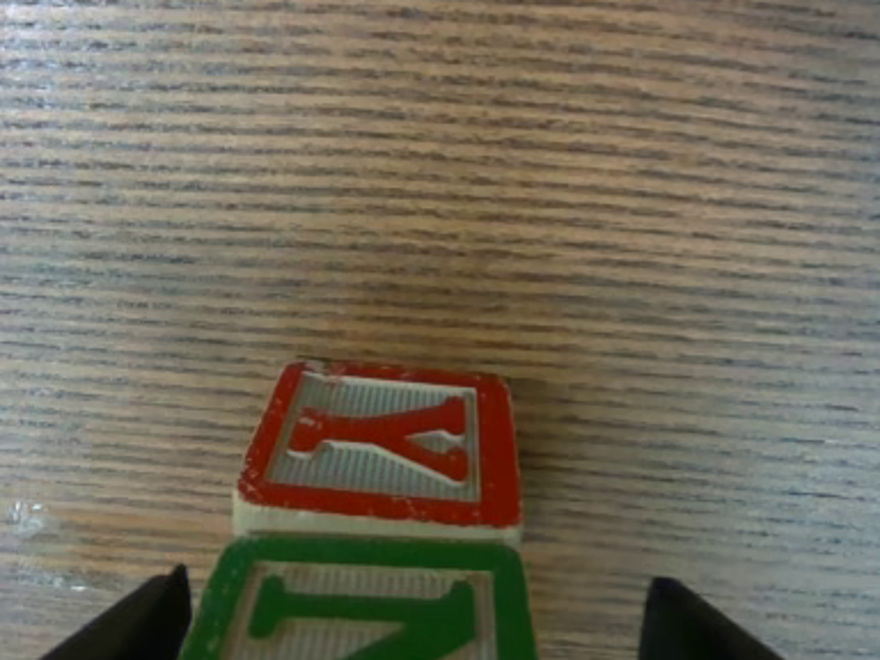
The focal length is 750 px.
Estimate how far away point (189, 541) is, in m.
0.118
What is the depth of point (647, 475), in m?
0.108
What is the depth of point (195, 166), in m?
0.090
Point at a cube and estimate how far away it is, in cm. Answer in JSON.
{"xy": [358, 651], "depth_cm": 6.2}
